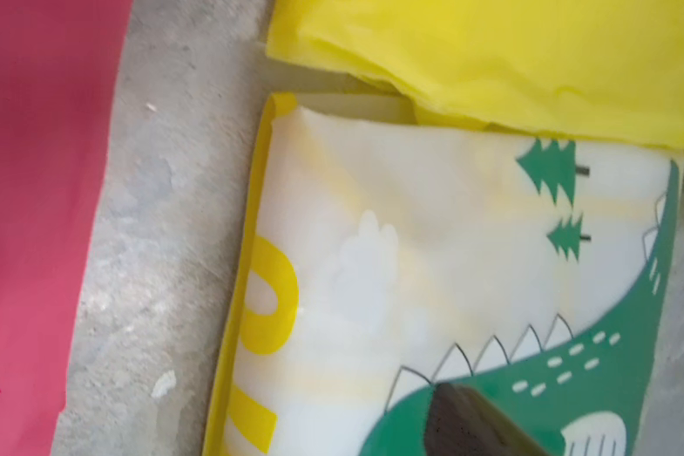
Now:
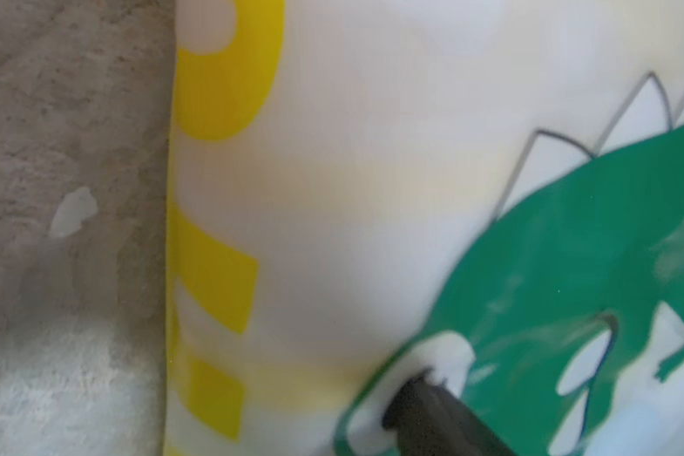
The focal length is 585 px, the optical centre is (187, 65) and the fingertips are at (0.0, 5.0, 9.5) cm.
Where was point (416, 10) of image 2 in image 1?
[343, 317]
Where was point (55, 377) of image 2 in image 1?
out of view
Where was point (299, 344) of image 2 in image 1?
out of view
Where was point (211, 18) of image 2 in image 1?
[265, 300]
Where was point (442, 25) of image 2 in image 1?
[354, 325]
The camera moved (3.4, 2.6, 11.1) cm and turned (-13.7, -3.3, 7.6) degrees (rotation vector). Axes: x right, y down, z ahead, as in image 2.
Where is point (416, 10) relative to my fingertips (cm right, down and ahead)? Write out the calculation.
Same point in image 1: (343, 317)
Lens distortion: small, but non-square pixels can throw off triangulation
Depth: about 7.8 cm
Right of the camera = (x - centre x) * depth / focal length = (416 - 187) * 7.8 / 585 = 3.1 cm
Down from the camera = (y - centre y) * depth / focal length = (10 - 65) * 7.8 / 585 = -0.7 cm
From the fingertips = (right, down, depth) - fingertips = (3.1, -0.7, 7.8) - (0.0, 5.0, 9.5) = (3.1, -5.7, -1.7) cm
If I closed now, would that point be between the fingertips? no
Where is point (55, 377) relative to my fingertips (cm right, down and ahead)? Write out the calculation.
Same point in image 1: out of view, so can't triangulate
Depth: about 10.8 cm
Right of the camera: about -2.4 cm
Down from the camera: about 5.4 cm
From the fingertips = (right, down, depth) - fingertips = (-2.4, 5.4, 10.8) - (0.0, 5.0, 9.5) = (-2.4, 0.4, 1.3) cm
If I closed now, would that point be between the fingertips? maybe
